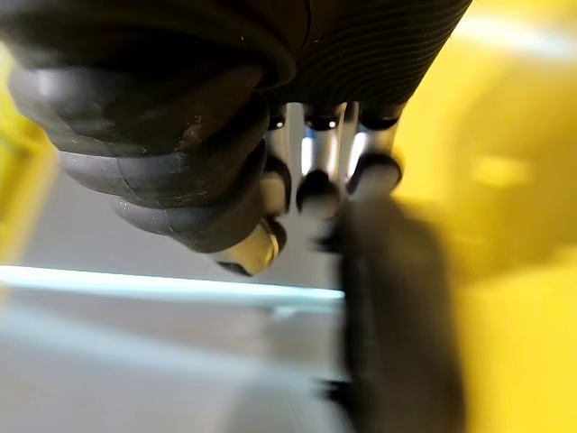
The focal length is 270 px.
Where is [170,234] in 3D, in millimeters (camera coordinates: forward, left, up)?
(78, 32, -2)

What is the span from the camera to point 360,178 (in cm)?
12.4

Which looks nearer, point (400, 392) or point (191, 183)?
point (191, 183)

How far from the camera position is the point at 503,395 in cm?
15.7

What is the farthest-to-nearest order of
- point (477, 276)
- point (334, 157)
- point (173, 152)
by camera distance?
point (477, 276) → point (334, 157) → point (173, 152)

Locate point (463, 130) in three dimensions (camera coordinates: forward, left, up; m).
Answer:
(0.215, -0.144, 0.076)

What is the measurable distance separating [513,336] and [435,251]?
0.067 m

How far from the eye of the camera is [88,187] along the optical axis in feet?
0.215

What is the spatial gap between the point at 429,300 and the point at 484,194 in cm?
9.4

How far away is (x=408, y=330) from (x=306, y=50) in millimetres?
151

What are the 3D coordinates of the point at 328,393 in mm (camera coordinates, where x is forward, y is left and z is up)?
(168, -29, -103)

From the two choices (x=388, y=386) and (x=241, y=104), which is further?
(x=388, y=386)

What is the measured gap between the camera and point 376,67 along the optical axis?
0.079 metres

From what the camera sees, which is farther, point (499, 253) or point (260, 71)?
point (499, 253)

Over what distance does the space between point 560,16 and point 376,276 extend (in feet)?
0.900

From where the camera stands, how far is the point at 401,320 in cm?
15.8

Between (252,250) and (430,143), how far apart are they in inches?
7.27

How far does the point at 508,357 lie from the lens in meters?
0.162

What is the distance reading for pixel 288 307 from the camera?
2.669ft

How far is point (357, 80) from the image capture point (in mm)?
83

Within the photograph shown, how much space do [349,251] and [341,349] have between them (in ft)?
0.194

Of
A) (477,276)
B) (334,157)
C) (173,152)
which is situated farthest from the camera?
(477,276)

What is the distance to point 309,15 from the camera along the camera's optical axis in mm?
61
